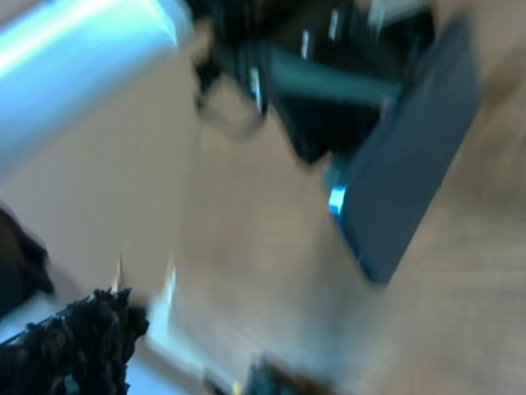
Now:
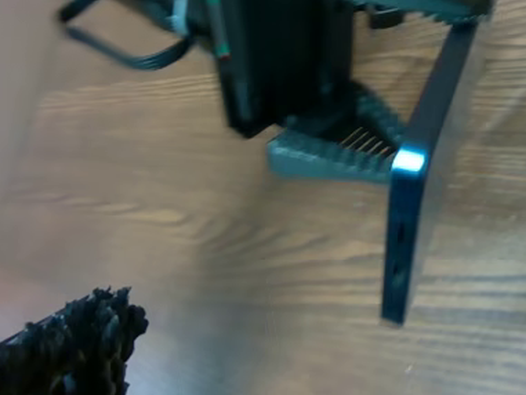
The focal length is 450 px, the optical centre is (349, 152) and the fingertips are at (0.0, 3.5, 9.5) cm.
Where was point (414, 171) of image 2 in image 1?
[338, 209]
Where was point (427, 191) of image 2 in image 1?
[362, 218]
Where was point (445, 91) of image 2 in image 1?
[372, 145]
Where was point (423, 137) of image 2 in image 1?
[347, 182]
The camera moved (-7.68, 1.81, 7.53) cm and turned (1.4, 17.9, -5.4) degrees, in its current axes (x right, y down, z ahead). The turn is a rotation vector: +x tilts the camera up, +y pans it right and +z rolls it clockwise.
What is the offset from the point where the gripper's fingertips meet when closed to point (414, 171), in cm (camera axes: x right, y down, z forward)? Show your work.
Match in image 1: (338, 209)
Lens distortion: small
Without the rotation = (338, 209) rotated by (-1.4, -17.9, 5.4) degrees = (185, 216)
Shift in x = 185 - 414 = -229 px
Pixels from centre = 185 - 349 = -164 px
Depth = (focal length * move right - pixels from centre * move ahead) / shift = (450 * (-7.68) - (-164) * 7.53) / (-229) = (-3456 - (-1234.92)) / (-229) = -2221.08 / (-229) = 9.7 cm
Right of the camera = (x - centre x) * depth / focal length = (414 - 349) * 9.7 / 450 = 1.4 cm
Down from the camera = (y - centre y) * depth / focal length = (171 - 152) * 9.7 / 450 = 0.4 cm
From the fingertips = (right, down, depth) - fingertips = (1.4, 0.4, 9.7) - (0.0, 3.5, 9.5) = (1.4, -3.1, 0.2) cm
If I closed now, would that point be between the fingertips? no
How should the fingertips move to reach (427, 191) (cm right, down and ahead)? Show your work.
Match in image 1: (362, 218)
Lens distortion: small
Without the rotation = (362, 218) rotated by (-1.4, -17.9, 5.4) degrees = (211, 227)
Shift in x = 211 - 427 = -216 px
Pixels from centre = 211 - 349 = -138 px
Depth = (focal length * move right - pixels from centre * move ahead) / shift = (450 * (-7.68) - (-138) * 7.53) / (-216) = (-3456 - (-1039.14)) / (-216) = -2416.86 / (-216) = 11.2 cm
Right of the camera = (x - centre x) * depth / focal length = (427 - 349) * 11.2 / 450 = 1.9 cm
Down from the camera = (y - centre y) * depth / focal length = (191 - 152) * 11.2 / 450 = 1.0 cm
From the fingertips = (right, down, depth) - fingertips = (1.9, 1.0, 11.2) - (0.0, 3.5, 9.5) = (1.9, -2.5, 1.7) cm
If I closed now, would that point be between the fingertips? no
